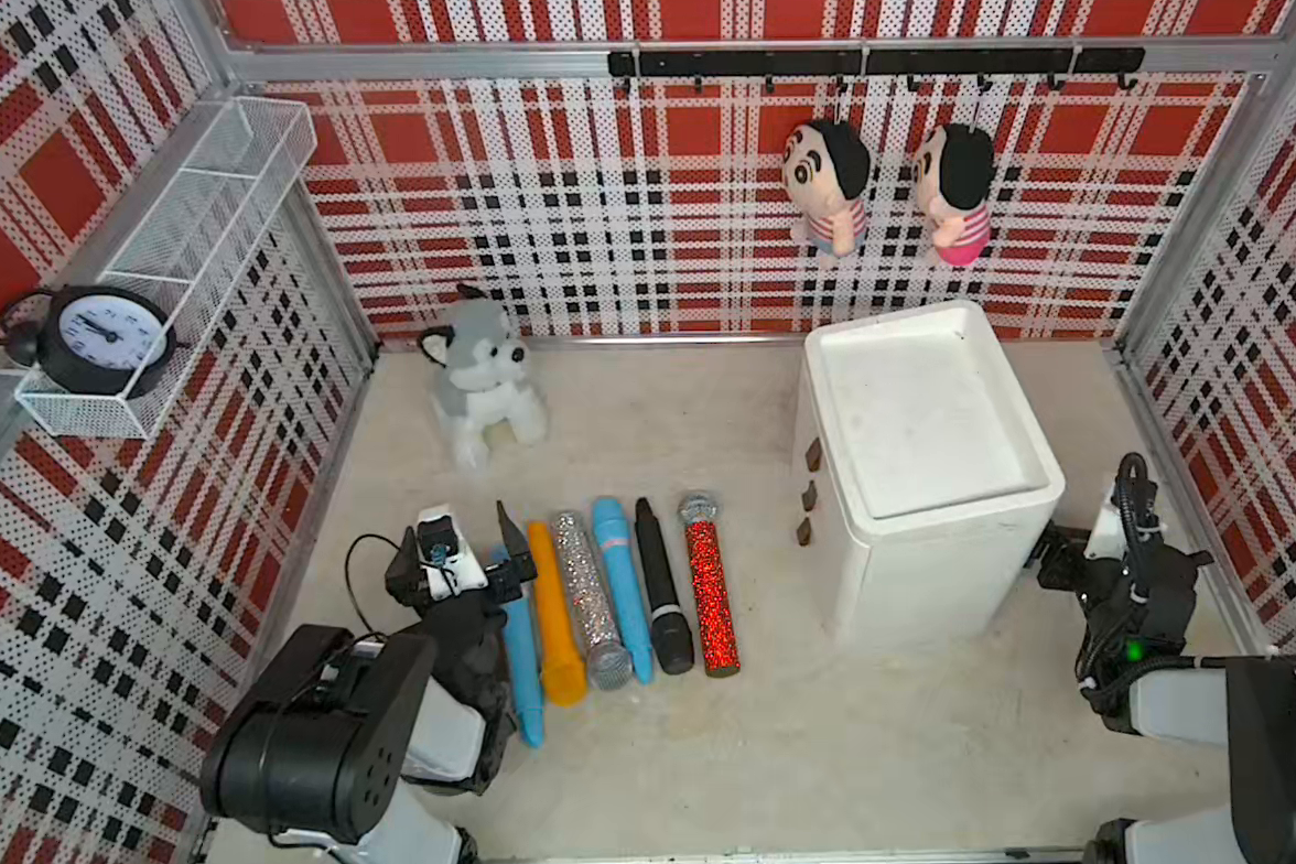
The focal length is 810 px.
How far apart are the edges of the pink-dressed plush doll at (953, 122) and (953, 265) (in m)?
0.169
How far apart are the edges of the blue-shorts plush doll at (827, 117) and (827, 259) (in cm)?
16.6
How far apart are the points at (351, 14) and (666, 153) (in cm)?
38.5
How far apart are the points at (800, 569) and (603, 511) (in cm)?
25.7
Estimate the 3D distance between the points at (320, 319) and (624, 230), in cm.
45.6
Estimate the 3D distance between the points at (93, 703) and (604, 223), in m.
0.776
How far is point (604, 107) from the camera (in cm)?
98.8
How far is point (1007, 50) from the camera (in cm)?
91.0
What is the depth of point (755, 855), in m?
0.803
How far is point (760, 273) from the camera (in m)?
1.214
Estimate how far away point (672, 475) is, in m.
1.082
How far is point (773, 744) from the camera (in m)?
0.861
